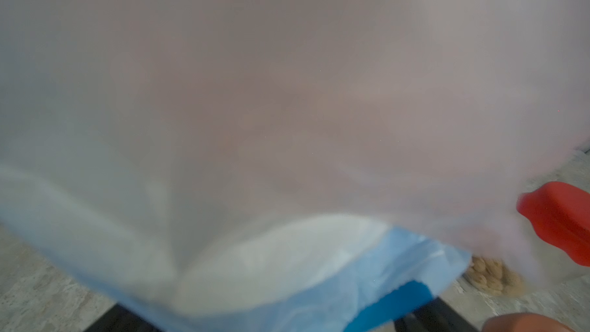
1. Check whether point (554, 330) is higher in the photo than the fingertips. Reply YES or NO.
NO
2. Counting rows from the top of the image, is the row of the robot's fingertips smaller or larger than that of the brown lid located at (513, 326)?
smaller
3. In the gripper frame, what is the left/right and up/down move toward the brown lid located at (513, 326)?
right 14.3 cm, down 6.5 cm
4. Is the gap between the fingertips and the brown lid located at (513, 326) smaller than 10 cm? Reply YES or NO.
NO
